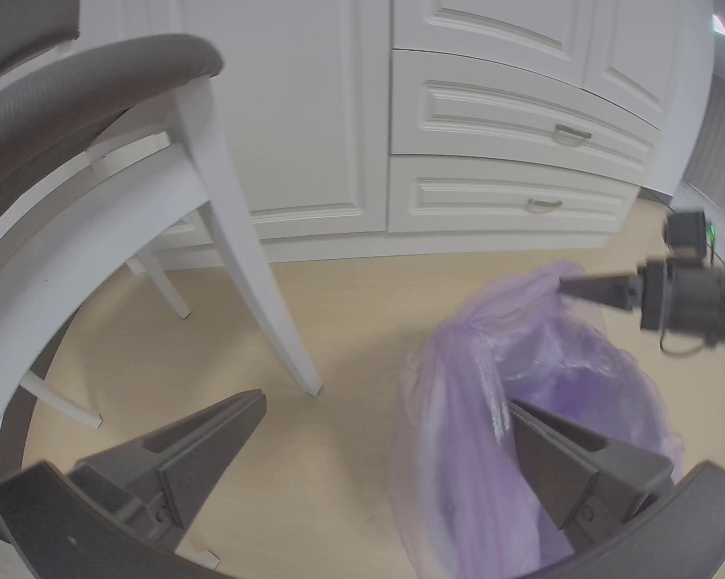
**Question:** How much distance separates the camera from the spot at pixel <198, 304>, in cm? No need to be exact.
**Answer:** Its depth is about 52 cm.

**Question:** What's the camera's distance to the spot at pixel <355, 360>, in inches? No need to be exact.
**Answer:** 17 in or so.

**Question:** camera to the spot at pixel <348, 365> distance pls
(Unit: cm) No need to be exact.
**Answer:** It's 42 cm away.

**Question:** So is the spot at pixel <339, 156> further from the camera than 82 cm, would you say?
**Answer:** No

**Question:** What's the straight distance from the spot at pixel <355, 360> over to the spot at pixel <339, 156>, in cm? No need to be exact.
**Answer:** Estimated: 38 cm.

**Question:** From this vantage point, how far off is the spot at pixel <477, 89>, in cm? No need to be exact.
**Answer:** It's 31 cm away.

